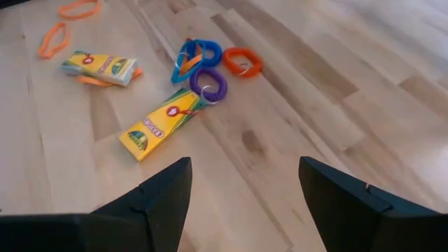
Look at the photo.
what length is the yellow packet @ x=147, y=134
Answer in a sentence.

Lengthwise, the yellow packet @ x=147, y=134 comes in at around 3.8 inches.

Quick one: depth of the purple coil? Answer in a sentence.

The range from the camera to the purple coil is 10.6 inches.

Could you work out the distance between the purple coil @ x=213, y=97 and the yellow packet @ x=147, y=134? Answer in a sentence.

Between the purple coil @ x=213, y=97 and the yellow packet @ x=147, y=134, the distance is 3.4 inches.

